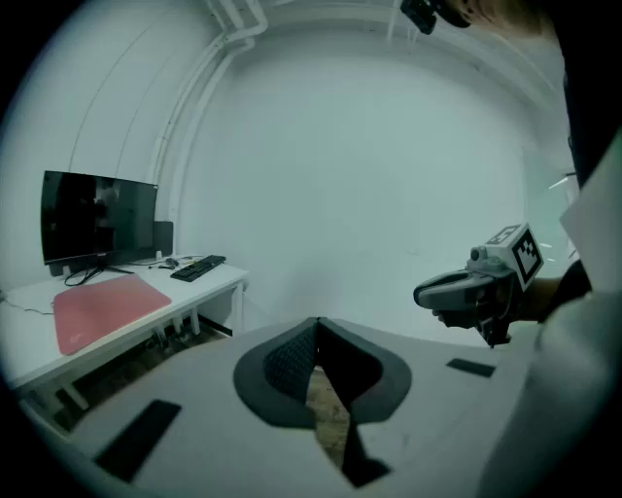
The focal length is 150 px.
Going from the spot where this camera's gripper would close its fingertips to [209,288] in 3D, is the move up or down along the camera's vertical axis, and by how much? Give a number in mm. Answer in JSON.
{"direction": "down", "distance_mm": 143}

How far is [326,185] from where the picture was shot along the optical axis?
0.86 metres

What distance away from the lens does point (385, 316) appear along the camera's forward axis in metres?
0.88

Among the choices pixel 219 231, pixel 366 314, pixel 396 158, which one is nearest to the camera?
pixel 396 158

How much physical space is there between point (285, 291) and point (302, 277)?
0.559ft

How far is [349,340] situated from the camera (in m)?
0.07

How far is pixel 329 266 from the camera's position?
0.91m

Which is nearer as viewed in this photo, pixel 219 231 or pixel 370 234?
pixel 370 234

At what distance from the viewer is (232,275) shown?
32.33 inches

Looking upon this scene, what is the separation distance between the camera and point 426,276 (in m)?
0.80

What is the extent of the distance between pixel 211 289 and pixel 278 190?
0.71m

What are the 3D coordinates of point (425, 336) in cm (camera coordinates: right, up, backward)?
(82.3, -65.1, -83.1)

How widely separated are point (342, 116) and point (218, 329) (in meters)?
2.04

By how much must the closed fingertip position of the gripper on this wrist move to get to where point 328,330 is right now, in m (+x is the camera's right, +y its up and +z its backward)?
(0.002, -0.004, 0.017)

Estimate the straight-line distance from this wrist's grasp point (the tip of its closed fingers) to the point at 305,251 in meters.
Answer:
0.82

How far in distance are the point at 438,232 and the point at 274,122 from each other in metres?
1.35

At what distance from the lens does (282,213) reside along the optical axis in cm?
93.5

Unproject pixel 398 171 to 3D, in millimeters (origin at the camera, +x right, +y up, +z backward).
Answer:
(519, 464, -761)

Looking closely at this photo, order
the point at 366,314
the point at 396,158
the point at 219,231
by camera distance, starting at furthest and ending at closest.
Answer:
the point at 219,231, the point at 366,314, the point at 396,158

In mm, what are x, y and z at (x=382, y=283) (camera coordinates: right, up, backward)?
(432, -224, -859)

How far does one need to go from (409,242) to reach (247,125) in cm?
142.5

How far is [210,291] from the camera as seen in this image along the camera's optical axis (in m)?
0.61

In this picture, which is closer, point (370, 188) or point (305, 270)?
point (370, 188)

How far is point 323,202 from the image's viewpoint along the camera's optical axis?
87.5 centimetres

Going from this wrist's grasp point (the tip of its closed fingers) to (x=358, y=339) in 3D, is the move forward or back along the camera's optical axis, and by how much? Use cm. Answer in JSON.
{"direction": "back", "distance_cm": 4.2}

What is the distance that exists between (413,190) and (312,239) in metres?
0.70
